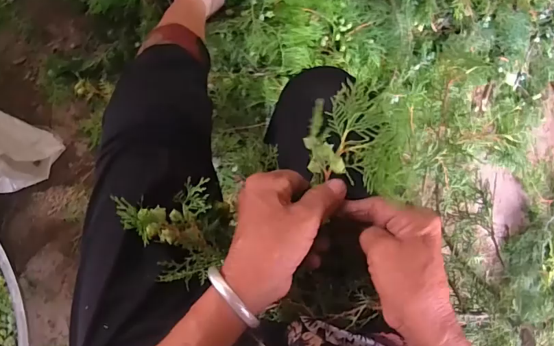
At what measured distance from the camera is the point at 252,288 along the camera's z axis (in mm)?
282

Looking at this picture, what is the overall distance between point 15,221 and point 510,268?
981mm

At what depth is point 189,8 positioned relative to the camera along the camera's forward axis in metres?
0.62

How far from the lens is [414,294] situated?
0.909 feet

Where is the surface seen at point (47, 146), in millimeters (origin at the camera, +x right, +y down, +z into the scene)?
(-419, -60, 697)

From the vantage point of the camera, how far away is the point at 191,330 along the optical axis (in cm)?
26.5

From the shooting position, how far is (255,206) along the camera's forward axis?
0.31 meters

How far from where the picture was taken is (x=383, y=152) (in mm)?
297

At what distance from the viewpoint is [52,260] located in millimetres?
663

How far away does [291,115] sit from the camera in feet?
1.46

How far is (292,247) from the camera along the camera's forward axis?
30.0 cm

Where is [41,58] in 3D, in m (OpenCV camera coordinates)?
(-0.458, -0.243, 0.722)

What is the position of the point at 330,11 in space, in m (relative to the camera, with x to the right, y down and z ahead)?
(0.098, -0.297, 0.727)
